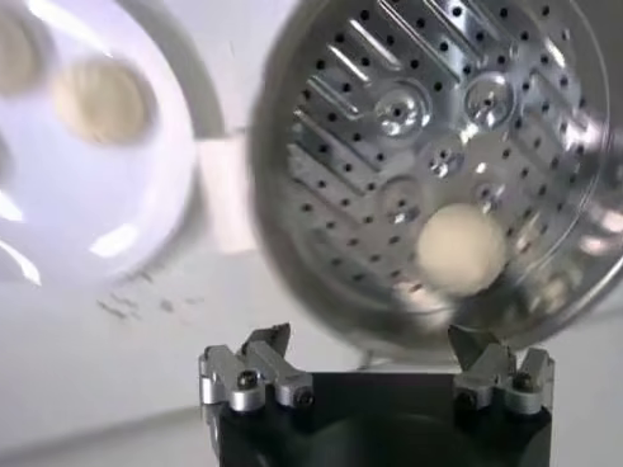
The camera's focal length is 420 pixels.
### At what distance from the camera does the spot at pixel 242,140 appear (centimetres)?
Depth: 27.4 centimetres.

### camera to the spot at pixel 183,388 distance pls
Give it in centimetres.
56.7 centimetres.

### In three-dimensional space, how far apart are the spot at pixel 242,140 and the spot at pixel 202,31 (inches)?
About 8.7 inches.

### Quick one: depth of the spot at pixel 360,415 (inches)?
5.4 inches or so.

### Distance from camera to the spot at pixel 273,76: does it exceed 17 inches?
nope

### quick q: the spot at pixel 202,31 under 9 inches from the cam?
nope

